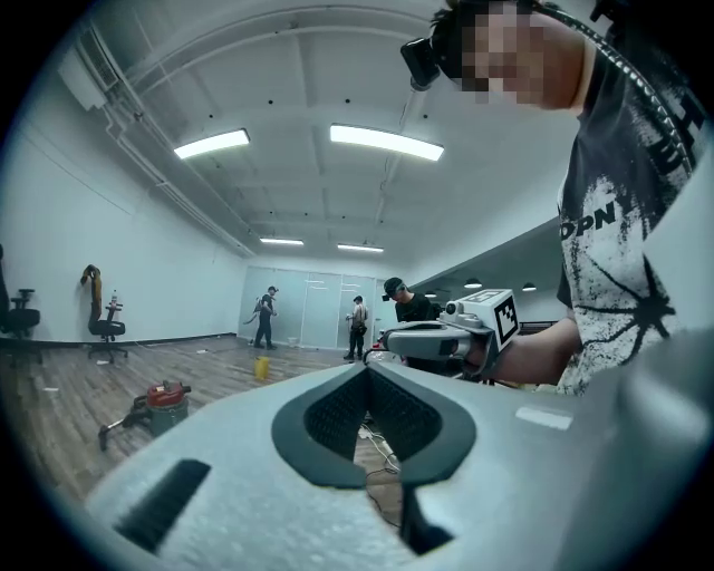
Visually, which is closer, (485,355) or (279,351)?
(485,355)

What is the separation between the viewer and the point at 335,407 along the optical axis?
0.071 meters

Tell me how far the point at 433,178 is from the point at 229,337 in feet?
21.511

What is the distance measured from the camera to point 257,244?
5382 mm

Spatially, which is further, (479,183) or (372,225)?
(372,225)

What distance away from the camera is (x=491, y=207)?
6.282 ft

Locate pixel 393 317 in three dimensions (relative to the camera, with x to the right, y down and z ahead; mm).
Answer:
(1013, 1101, 5305)

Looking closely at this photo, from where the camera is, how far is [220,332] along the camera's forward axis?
396.5 cm

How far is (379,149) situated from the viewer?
87.45 inches

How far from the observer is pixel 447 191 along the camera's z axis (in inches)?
112.16

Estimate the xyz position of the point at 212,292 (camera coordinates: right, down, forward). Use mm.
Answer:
(-4149, 264, 3759)

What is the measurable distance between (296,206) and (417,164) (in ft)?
9.097

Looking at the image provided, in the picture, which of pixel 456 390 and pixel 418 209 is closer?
pixel 456 390

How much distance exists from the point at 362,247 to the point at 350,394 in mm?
4555

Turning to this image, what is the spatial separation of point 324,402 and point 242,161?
12.333 feet

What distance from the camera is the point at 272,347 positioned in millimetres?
4160

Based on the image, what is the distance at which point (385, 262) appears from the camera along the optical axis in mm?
5730
